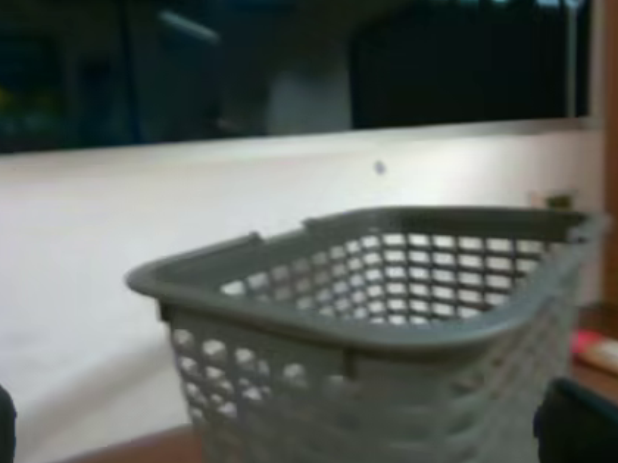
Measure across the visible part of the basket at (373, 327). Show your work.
True size ≈ 33.0 cm
Edge pixels: (175, 356), (568, 356)
Size in pixels = 568 - 175 = 393 px
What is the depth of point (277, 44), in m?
0.669
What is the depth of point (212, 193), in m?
0.644
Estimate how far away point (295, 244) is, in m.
0.535
